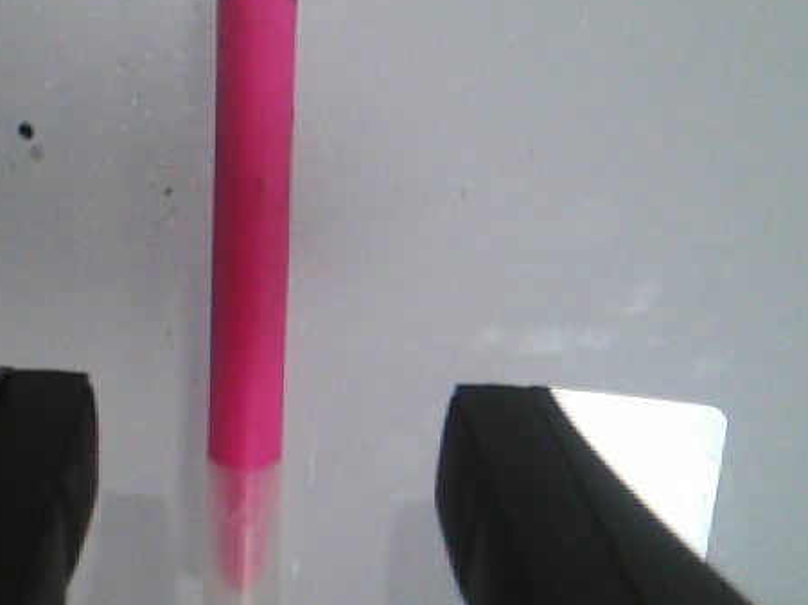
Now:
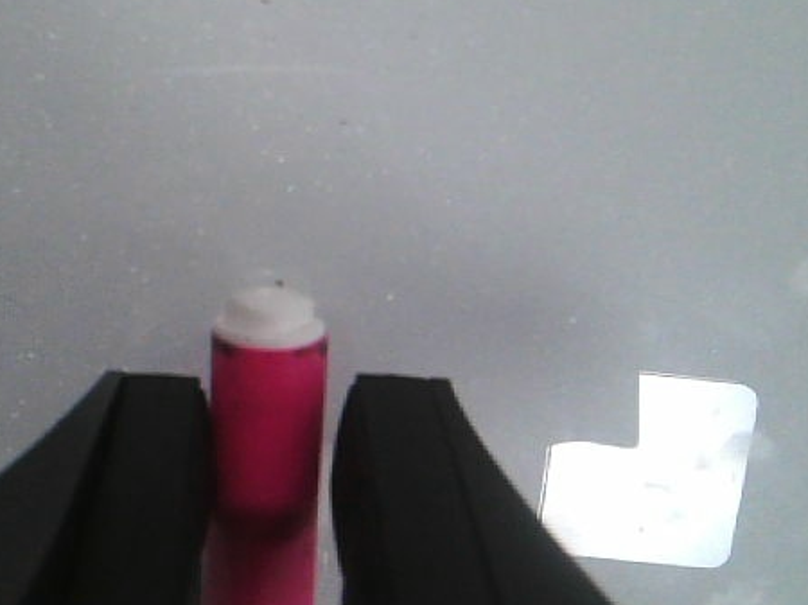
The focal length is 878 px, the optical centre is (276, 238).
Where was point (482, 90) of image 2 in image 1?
out of view
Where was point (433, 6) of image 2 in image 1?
out of view
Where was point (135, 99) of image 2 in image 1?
out of view
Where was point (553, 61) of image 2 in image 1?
out of view
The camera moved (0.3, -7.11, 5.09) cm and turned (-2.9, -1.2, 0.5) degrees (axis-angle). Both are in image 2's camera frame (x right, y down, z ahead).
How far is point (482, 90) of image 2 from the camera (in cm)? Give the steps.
In image 1: out of view, so can't triangulate
Depth by eye ~ 12.5 cm
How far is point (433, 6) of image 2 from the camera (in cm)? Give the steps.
In image 1: out of view, so can't triangulate
Depth by eye ~ 12.4 cm
